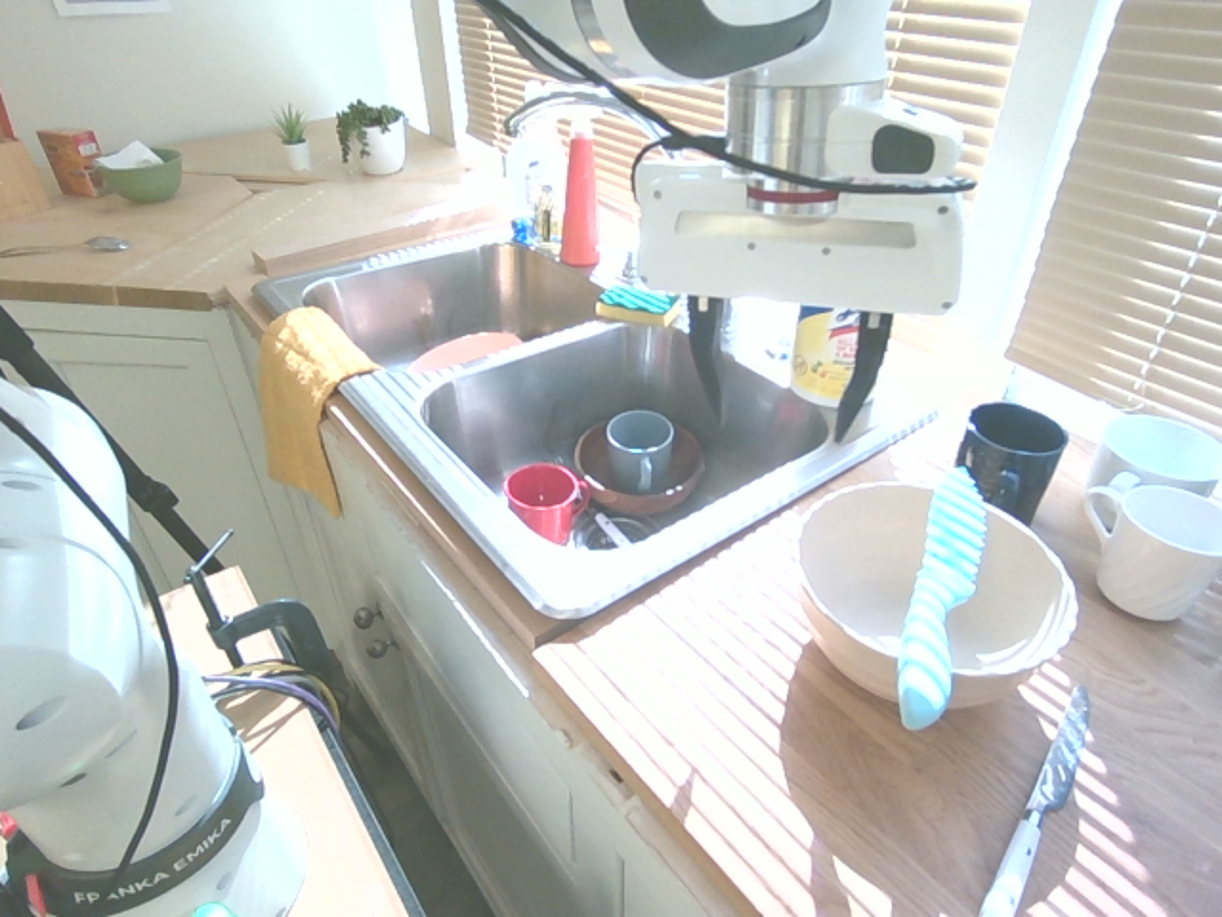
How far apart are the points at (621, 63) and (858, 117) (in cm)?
12.5
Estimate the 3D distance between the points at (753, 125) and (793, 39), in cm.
5.7
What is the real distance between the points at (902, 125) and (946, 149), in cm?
2.5
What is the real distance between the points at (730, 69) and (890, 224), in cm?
13.5
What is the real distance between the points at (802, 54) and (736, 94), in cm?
4.4
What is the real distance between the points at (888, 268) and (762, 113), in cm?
11.4
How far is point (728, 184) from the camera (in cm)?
44.4
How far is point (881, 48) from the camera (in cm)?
38.6
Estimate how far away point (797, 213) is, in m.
0.439
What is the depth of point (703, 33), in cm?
32.2
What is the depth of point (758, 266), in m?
0.462
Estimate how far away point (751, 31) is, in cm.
32.6
